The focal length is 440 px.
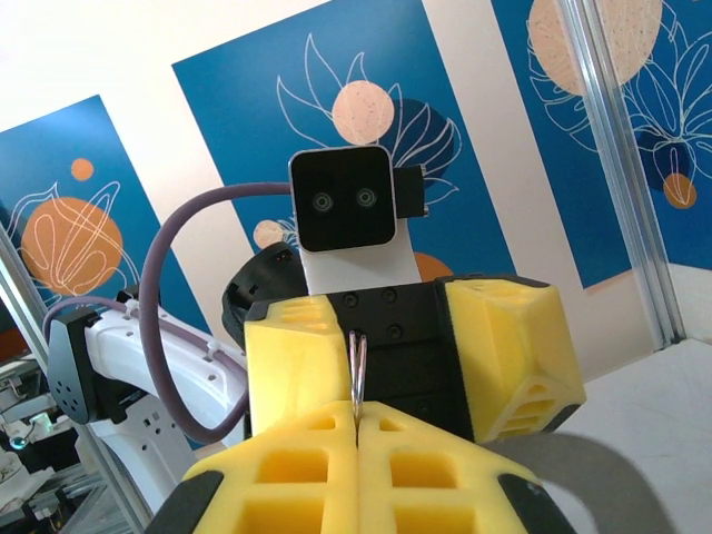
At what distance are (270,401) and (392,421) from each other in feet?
0.117

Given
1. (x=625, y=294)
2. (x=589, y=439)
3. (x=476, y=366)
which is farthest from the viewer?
(x=625, y=294)

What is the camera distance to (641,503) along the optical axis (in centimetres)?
49.6

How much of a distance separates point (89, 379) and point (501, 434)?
0.374 metres

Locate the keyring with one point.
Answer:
(356,373)

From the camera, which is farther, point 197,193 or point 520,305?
point 197,193

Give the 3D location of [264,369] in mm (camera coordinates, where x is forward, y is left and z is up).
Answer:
(107, 22, -25)

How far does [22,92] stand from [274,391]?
0.812 m

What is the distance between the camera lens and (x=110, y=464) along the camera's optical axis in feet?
2.340

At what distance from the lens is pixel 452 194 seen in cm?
75.2

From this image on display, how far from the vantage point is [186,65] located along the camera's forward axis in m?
0.688

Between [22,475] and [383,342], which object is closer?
[383,342]

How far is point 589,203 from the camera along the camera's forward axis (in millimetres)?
772

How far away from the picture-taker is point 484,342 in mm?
131

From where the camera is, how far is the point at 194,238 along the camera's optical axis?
72.9 cm

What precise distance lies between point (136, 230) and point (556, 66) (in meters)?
0.755

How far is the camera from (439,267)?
767mm

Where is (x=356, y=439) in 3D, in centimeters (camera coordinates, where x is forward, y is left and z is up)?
(7.4, 0.0, -2.9)
